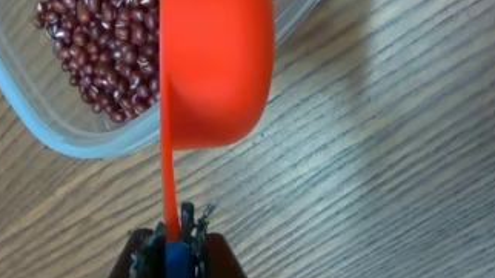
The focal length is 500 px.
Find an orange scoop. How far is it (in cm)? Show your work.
Location: (217, 0)
Edge pixels: (160, 82), (269, 82)
Span in pixels = 269 − 160 = 109 px
Actual span ≈ 2.7 cm
Distance from the camera = focal length × actual span / span in pixels = 500 × 2.7 / 109 = 12.4 cm
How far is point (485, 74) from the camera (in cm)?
21.1
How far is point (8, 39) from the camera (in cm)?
22.6
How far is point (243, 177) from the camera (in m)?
0.254
